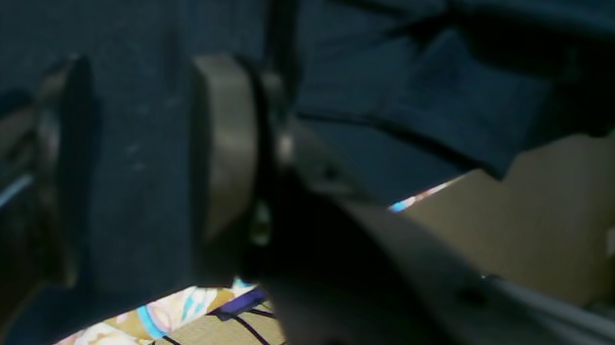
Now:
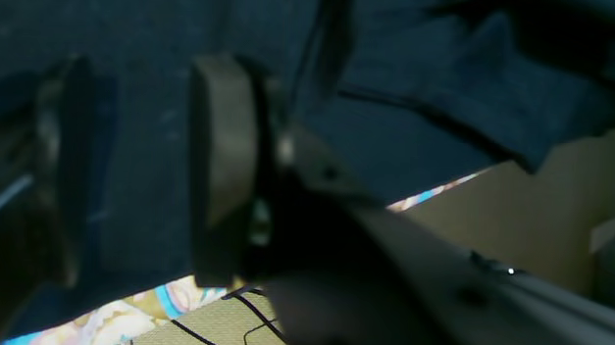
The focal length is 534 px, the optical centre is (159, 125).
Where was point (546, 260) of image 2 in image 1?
[560, 264]
